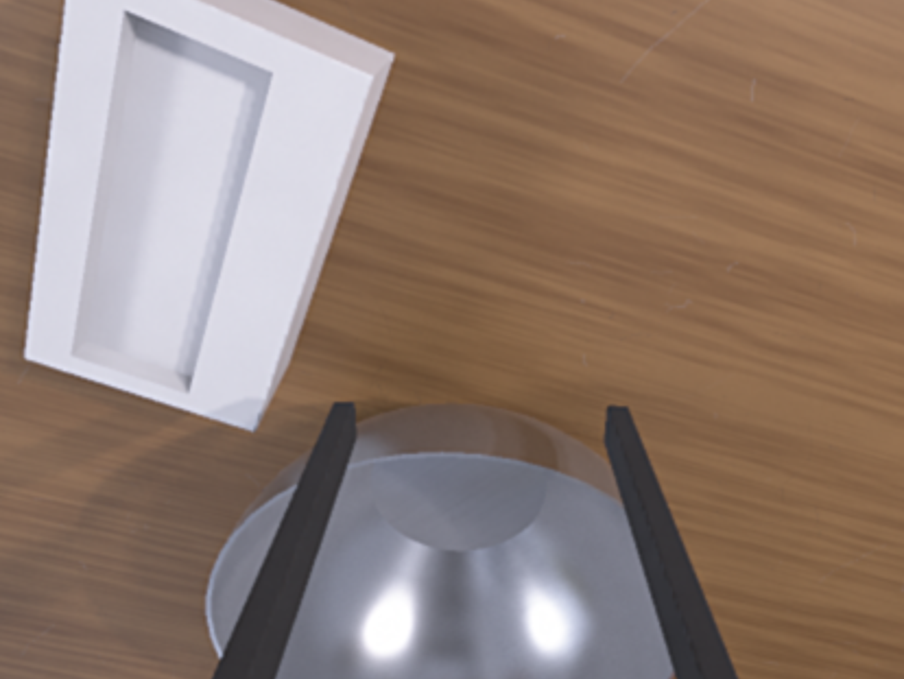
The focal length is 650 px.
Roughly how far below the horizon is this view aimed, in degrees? 59
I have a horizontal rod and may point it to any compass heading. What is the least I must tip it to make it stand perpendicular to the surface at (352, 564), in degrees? 44
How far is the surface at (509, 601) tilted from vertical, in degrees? 43
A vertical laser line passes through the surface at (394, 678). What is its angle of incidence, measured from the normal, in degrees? 66
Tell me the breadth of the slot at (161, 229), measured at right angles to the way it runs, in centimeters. 3
